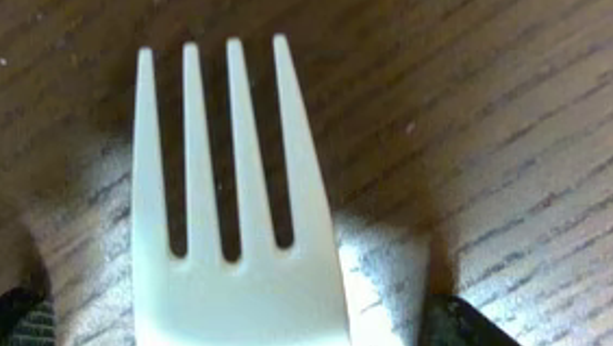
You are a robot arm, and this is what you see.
I need the actual distance from the spot at 464,270 to the spot at 566,323, not the on-screen one.
1.7 centimetres
The spot at 464,270 — depth?
[1] 9.5 centimetres
[2] 5.4 centimetres
[1] 9.5 centimetres
What's the distance from my viewpoint to the spot at 240,46?
[1] 7.8 centimetres
[2] 11.8 centimetres
[1] 7.8 centimetres
Does the camera see the spot at 20,16 at a greater distance than the spot at 566,323?
[1] Yes
[2] No
[2] No
distance from camera to the spot at 307,262?
[1] 16.7 centimetres
[2] 8.2 centimetres
[2] 8.2 centimetres
How far are the spot at 20,16 and the spot at 307,262 from each other?
[1] 9.2 centimetres
[2] 4.3 centimetres
[2] 4.3 centimetres
